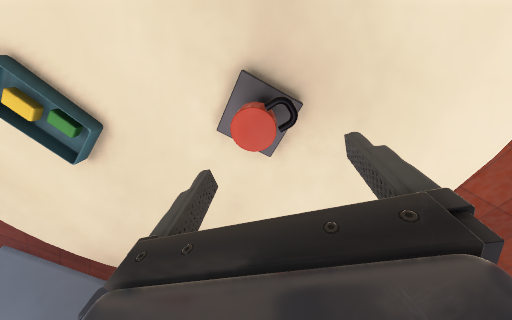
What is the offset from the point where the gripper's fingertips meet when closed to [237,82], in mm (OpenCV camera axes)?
(-39, -101, 83)

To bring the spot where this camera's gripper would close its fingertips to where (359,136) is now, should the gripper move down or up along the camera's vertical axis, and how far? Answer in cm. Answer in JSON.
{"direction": "up", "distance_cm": 1.9}

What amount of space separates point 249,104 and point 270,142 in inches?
1.97

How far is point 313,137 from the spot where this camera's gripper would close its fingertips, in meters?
0.148

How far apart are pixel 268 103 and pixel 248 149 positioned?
5.8cm

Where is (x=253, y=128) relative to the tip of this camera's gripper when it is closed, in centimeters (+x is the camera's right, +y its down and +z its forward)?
(-1.8, -3.8, 5.3)

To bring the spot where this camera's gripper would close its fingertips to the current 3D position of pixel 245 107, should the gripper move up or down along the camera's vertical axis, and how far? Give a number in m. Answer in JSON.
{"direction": "up", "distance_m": 0.060}

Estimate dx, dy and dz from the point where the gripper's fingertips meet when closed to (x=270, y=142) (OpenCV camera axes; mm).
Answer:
(1, -23, 59)

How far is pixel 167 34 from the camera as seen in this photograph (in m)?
0.236

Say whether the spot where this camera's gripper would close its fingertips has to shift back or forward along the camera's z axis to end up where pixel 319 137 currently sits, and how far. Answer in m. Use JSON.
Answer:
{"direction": "forward", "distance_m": 0.124}

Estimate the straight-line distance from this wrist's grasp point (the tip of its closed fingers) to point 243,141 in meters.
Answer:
0.072

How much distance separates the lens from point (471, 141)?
0.261 metres

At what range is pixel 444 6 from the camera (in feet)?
0.655

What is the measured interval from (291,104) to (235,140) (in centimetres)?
7.4

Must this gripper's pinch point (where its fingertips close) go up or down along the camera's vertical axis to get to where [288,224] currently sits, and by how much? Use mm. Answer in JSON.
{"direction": "down", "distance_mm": 19}

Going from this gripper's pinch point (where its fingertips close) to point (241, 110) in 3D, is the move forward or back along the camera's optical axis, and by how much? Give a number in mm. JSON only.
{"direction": "forward", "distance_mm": 45}

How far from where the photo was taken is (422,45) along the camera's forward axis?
8.54 inches

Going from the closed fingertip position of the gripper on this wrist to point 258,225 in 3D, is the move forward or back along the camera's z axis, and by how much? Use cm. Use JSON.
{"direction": "back", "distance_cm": 8.8}

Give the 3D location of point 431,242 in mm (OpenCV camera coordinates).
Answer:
(41, 19, 44)

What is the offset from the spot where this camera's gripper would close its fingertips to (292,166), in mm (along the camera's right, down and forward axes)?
(44, 8, 151)
